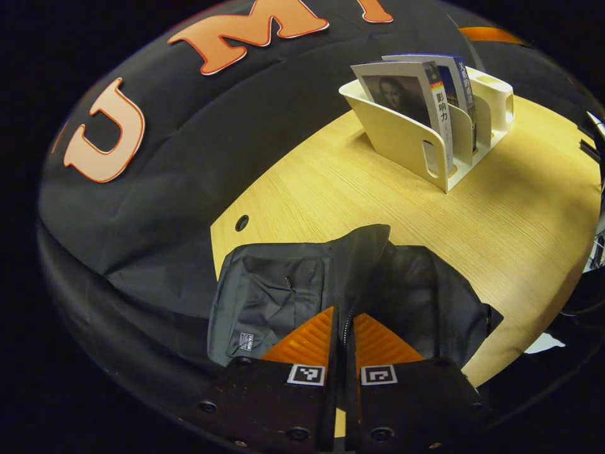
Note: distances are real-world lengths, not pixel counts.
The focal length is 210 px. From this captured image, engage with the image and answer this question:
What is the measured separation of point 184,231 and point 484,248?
2.584 ft

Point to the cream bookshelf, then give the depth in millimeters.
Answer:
(400, 135), 260 millimeters

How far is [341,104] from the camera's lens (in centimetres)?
52.5

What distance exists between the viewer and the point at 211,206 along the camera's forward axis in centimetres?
61.2

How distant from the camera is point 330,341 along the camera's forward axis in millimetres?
93

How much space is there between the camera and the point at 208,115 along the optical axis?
394 mm

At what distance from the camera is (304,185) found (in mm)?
475

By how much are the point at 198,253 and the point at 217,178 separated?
304mm

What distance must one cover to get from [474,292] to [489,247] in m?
0.089

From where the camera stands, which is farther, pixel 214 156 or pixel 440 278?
pixel 214 156

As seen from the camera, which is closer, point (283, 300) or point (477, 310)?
point (477, 310)

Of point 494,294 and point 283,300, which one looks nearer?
point 494,294

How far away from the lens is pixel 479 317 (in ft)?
0.484

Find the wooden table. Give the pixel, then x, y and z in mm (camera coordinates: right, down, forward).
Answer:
(501, 208), at (318, -39, 205)

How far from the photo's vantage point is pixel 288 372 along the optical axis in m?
0.062

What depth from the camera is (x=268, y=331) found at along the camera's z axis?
10.81 inches

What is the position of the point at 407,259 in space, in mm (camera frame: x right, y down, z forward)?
(138, 49, 238)

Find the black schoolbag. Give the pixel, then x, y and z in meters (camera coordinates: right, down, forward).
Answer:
[275, 290], at (-0.047, 0.116, 0.313)

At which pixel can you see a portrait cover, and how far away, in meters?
(404, 94), 0.211 meters

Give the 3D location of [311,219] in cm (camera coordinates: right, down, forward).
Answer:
(1.7, -1.8, 41.0)

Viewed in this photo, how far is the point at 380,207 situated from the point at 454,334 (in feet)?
0.863
